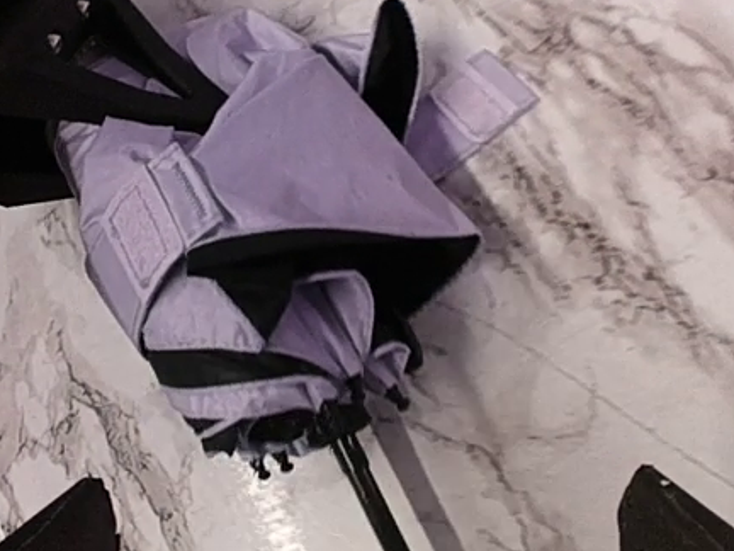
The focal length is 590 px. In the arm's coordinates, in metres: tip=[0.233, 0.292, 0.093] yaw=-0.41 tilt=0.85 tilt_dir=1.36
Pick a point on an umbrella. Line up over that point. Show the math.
Umbrella: pixel (267, 184)
Going straight down, the gripper lands at: (428, 484)
Error right in the image ~ -0.029 m
Error up in the image ~ 0.077 m
Image right, in the arm's axes = (cos(yaw), sin(yaw)) = (cos(-0.41), sin(-0.41)) = (0.917, -0.399)
Image up, in the arm's axes = (-sin(yaw), cos(yaw)) = (0.399, 0.917)
Move = error right * image right + error up * image up = -0.029 * (0.917, -0.399) + 0.077 * (0.399, 0.917) = (0.004, 0.082) m
New position = tip + move = (0.233, 0.292) + (0.004, 0.082) = (0.237, 0.374) m
Length of the move = sqrt(0.004**2 + 0.082**2) = 0.082 m
Lined up before the move (within 0.02 m)? 0.082 >= 0.02, so no
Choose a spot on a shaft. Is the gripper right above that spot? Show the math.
Shaft: pixel (386, 533)
Going straight down, the gripper lands at: (428, 484)
Error right in the image ~ -0.011 m
Error up in the image ~ -0.014 m
Image right, in the arm's axes = (cos(yaw), sin(yaw)) = (cos(-0.41), sin(-0.41)) = (0.917, -0.399)
Image up, in the arm's axes = (-sin(yaw), cos(yaw)) = (0.399, 0.917)
Move = error right * image right + error up * image up = -0.011 * (0.917, -0.399) + (-0.014) * (0.399, 0.917) = (-0.016, -0.008) m
New position = tip + move = (0.233, 0.292) + (-0.016, -0.008) = (0.217, 0.284) m
Length of the move = sqrt((-0.016)**2 + (-0.008)**2) = 0.018 m
Lined up (within 0.02 m)? 0.018 < 0.02, so yes
